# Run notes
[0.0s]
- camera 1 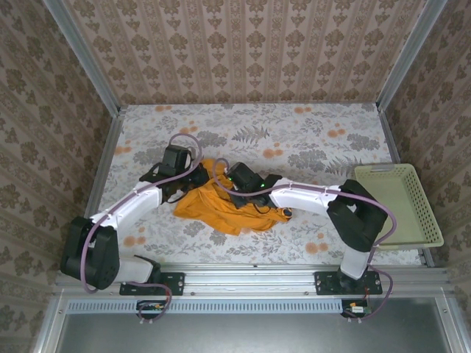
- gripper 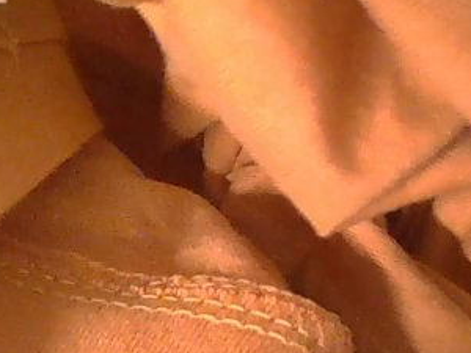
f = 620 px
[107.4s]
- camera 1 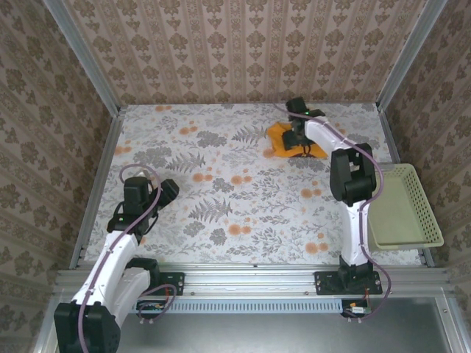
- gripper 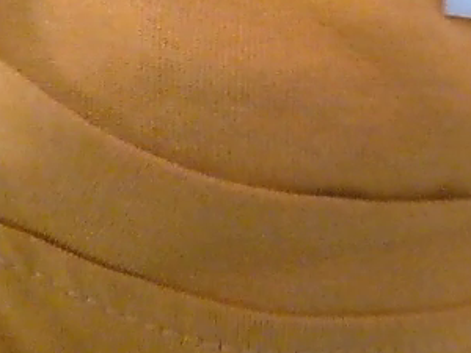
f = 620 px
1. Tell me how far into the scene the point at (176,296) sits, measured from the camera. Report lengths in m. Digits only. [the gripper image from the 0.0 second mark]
0.07
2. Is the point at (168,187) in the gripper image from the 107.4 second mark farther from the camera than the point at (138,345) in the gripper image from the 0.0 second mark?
yes
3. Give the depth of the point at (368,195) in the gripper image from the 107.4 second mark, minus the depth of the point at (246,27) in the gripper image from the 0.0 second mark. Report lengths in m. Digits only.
0.03
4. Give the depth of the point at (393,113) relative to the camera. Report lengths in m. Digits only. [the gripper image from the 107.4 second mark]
0.10
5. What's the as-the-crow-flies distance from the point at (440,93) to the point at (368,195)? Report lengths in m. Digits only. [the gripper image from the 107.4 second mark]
0.02
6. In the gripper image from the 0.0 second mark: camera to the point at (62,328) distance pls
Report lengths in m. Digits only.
0.07
